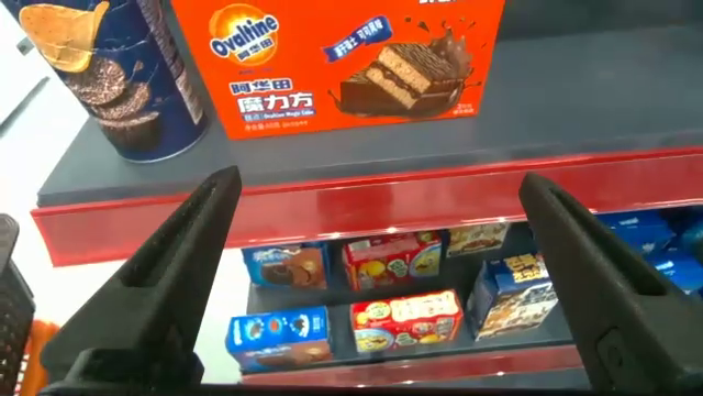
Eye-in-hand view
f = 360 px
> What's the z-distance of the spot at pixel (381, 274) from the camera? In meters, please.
About 0.573 m
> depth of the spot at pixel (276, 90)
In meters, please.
About 0.222 m
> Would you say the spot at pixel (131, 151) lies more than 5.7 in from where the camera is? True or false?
True
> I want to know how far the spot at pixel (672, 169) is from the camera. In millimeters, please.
About 230 mm
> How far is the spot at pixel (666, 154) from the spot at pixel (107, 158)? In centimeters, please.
About 37.0 cm
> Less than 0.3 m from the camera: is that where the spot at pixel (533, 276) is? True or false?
False
